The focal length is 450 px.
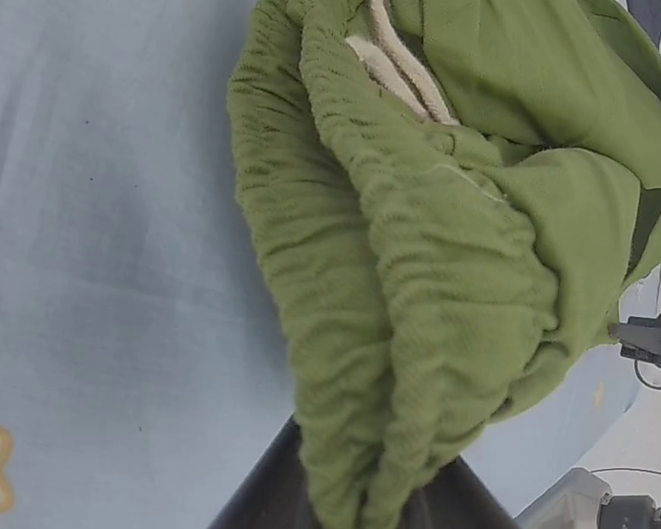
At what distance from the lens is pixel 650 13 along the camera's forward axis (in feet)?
1.648

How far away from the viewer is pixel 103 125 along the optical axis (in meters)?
0.104

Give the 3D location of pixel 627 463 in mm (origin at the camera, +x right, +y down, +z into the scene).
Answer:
(483, 353, 638)

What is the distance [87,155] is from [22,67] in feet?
0.089

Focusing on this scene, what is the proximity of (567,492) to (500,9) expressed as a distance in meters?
0.571

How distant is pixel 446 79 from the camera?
0.145 meters

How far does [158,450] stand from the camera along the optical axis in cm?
13.2

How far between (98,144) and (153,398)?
0.242 feet

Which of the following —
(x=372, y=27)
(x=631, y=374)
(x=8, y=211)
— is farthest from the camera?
(x=631, y=374)

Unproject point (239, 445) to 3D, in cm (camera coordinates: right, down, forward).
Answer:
(-3.1, 6.3, 15.1)

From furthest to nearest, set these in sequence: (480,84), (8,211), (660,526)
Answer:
(660,526) > (480,84) > (8,211)

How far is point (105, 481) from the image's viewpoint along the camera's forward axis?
12.1 centimetres

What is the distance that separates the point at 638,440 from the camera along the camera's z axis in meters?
0.679

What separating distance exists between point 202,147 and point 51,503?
4.41 inches

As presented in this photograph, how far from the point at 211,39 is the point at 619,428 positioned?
0.851 meters

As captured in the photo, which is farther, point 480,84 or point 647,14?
point 647,14

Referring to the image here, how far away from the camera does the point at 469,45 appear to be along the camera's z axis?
134mm

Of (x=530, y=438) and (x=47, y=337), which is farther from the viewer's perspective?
(x=530, y=438)

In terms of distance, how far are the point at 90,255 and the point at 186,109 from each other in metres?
0.048

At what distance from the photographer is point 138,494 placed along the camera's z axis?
0.422ft

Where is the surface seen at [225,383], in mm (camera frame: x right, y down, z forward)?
(-34, 39, 144)

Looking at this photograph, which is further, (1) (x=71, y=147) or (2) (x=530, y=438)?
(2) (x=530, y=438)

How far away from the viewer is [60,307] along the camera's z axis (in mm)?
106
